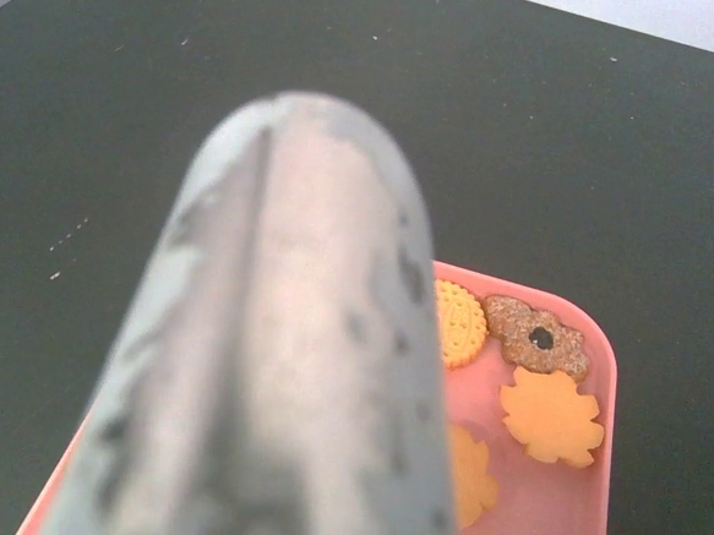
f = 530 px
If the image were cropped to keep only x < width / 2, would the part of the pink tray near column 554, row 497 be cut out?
yes
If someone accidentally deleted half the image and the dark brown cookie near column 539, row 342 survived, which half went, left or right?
left
